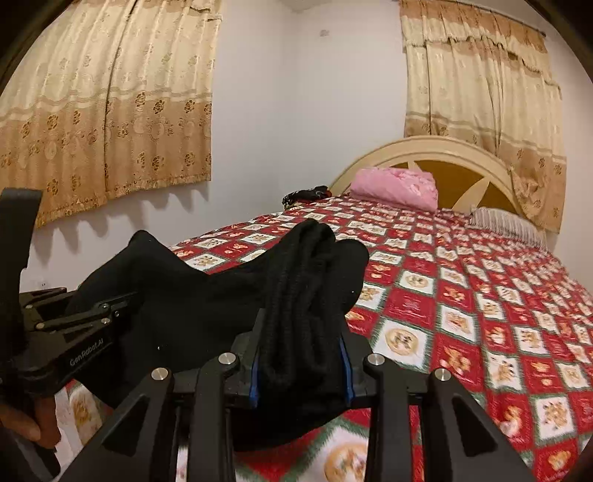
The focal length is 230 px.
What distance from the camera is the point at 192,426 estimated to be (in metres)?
0.044

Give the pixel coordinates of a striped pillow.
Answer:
(508, 223)

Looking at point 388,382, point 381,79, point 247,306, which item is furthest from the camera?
point 381,79

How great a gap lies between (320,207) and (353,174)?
82.1 centimetres

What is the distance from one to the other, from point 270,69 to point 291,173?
1.046 metres

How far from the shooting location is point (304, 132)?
1899mm

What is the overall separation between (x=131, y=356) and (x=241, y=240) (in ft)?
1.704

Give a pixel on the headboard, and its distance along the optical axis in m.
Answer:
[445,152], 1.307 m

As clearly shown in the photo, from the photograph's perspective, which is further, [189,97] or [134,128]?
[189,97]

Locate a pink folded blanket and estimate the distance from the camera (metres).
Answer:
(397,187), 1.263 metres

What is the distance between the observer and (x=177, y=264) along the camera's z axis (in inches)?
7.97

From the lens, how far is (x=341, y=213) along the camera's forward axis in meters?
1.015

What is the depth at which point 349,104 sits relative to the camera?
1.605m

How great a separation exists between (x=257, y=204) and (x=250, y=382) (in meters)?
1.930

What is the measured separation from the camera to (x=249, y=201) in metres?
1.813

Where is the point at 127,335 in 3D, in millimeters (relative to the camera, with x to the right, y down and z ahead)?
(-140, 65, 139)

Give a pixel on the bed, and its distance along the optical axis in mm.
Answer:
[482,297], 381 mm

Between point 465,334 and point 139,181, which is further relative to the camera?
point 139,181

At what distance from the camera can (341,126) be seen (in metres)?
1.716

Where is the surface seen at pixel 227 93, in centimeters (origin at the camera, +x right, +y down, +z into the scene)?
(-51.9, -116.7, 127.9)

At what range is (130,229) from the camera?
1.044 m
